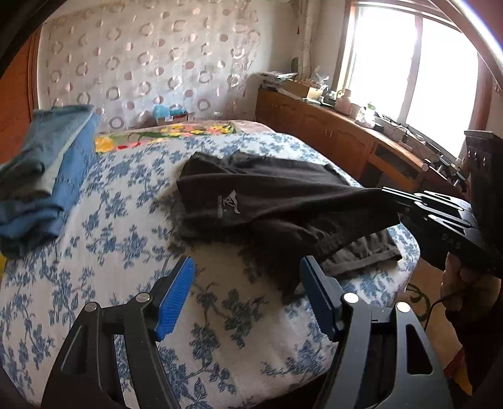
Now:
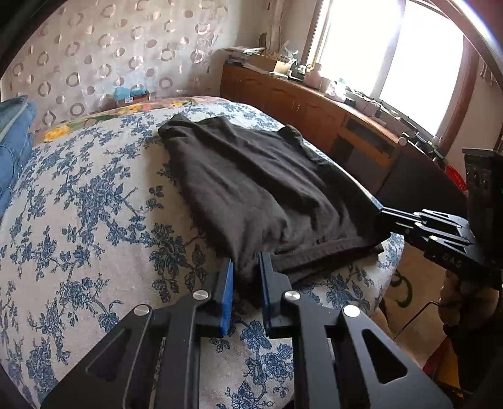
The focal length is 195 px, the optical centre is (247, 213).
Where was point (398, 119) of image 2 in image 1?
[423, 143]
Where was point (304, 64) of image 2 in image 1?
[335, 89]
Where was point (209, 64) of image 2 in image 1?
[245, 89]
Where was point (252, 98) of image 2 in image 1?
[286, 123]
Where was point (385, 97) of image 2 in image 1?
[411, 121]
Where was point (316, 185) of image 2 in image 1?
hidden
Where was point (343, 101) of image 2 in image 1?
[372, 127]
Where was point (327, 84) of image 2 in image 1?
[357, 111]
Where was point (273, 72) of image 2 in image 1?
[306, 98]
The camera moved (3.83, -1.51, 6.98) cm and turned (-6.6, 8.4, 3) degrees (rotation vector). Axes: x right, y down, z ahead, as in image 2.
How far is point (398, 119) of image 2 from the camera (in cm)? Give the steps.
In image 1: (423, 143)
Lens distortion: too large to triangulate
Depth by eye ≈ 99.9 cm
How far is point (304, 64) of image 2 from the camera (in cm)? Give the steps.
In image 1: (335, 89)
Lens distortion: too large to triangulate
Depth by eye ≈ 140.8 cm
